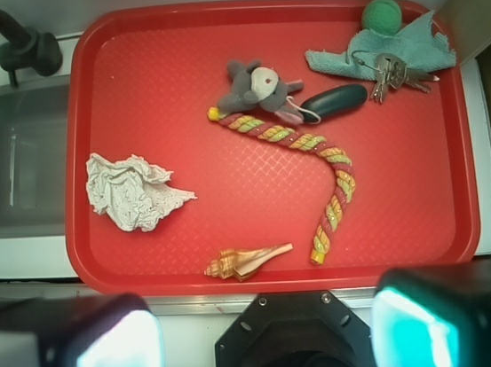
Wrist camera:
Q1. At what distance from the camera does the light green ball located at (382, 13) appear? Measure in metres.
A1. 0.287

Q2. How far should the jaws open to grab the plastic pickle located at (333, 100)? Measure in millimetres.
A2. 26

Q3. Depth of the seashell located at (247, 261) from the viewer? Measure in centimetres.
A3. 28.0

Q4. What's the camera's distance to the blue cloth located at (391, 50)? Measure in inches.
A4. 11.9

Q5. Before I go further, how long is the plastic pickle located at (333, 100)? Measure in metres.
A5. 0.072

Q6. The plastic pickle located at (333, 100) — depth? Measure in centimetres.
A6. 29.5

